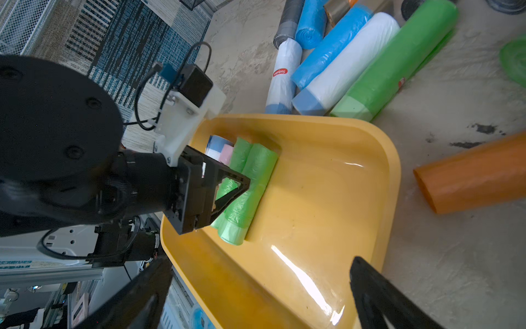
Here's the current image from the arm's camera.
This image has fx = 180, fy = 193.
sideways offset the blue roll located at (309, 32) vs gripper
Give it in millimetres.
Right: 83 millimetres.
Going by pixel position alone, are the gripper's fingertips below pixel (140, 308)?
No.
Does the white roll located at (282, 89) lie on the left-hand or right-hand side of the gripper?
Right.
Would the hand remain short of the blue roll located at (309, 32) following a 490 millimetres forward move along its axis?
No.
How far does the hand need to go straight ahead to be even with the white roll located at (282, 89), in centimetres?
26.5 centimetres.
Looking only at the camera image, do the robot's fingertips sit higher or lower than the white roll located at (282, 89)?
Lower.
